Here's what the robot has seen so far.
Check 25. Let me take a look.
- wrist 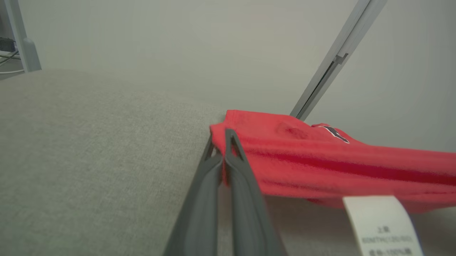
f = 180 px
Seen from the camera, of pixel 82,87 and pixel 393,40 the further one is pixel 393,40.
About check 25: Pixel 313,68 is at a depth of 0.550 meters.
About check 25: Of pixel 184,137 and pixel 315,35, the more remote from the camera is pixel 315,35.
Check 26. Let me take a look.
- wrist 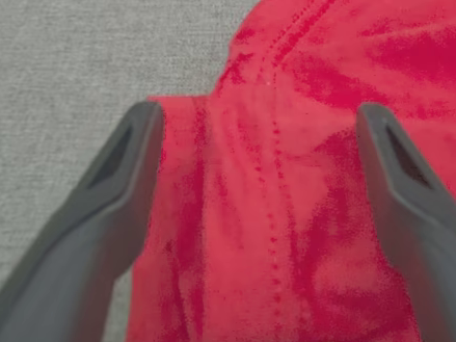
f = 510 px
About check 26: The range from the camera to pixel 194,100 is 0.147 meters.
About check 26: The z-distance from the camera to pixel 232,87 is 0.142 meters.
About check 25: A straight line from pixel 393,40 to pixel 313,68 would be 0.226 meters long.
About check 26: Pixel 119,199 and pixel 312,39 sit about 0.097 meters from each other.
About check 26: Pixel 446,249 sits 0.071 meters from the camera.
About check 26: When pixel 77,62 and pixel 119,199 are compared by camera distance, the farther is pixel 77,62.
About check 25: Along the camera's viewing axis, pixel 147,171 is 0.175 meters out.
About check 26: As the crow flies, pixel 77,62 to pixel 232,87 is 0.062 meters.
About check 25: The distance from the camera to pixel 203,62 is 0.569 meters.
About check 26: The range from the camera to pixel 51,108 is 0.161 meters.
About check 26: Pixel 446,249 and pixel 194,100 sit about 0.091 meters from each other.
